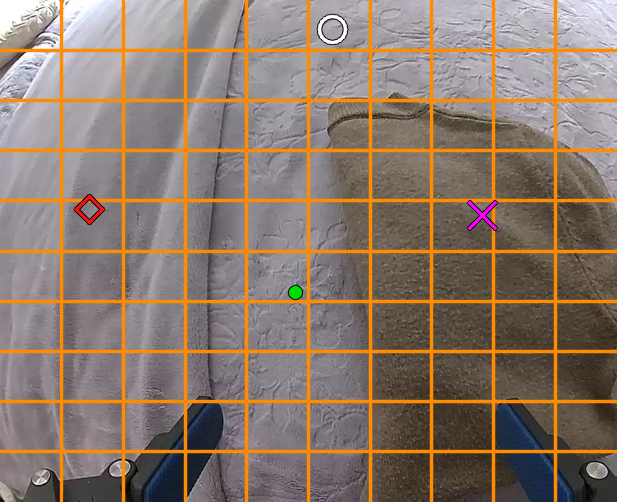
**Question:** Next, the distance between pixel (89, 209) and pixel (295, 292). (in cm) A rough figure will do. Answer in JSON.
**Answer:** {"estimate_cm": 22}

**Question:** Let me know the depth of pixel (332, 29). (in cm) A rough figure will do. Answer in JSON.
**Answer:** {"estimate_cm": 28}

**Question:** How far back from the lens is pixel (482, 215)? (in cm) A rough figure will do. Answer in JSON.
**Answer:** {"estimate_cm": 17}

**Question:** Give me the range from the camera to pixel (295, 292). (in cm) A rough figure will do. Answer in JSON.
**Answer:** {"estimate_cm": 22}

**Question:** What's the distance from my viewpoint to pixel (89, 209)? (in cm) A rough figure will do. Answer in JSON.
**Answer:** {"estimate_cm": 26}

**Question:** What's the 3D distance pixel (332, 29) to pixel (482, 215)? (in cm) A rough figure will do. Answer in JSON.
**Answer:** {"estimate_cm": 25}

